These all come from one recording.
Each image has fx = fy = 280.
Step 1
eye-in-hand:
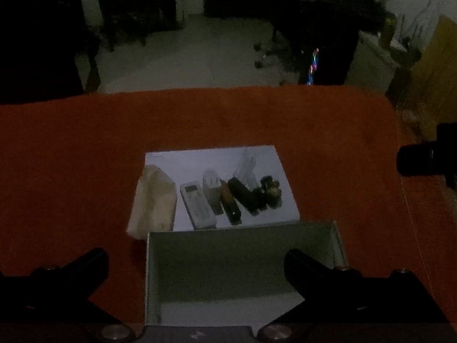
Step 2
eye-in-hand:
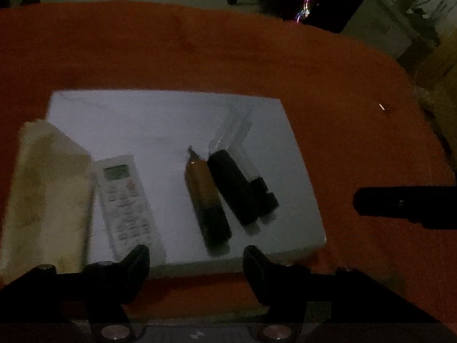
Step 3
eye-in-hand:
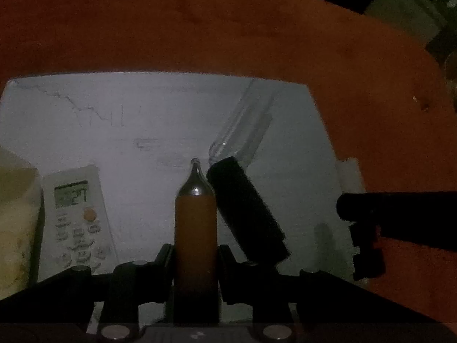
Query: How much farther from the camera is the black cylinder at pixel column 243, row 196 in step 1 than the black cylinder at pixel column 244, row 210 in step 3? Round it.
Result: 40 cm.
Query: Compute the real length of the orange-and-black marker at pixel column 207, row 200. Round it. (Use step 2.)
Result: 13 cm.
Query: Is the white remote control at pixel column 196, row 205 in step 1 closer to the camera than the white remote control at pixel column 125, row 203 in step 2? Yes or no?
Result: No.
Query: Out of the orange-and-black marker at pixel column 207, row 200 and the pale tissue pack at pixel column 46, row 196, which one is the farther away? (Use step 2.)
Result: The orange-and-black marker.
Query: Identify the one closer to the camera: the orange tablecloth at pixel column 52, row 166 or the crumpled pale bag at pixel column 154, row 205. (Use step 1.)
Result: The crumpled pale bag.
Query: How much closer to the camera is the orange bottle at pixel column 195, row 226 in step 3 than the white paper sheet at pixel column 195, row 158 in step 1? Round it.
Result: 56 cm.
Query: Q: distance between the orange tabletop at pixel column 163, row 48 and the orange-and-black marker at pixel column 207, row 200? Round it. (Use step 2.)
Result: 33 cm.
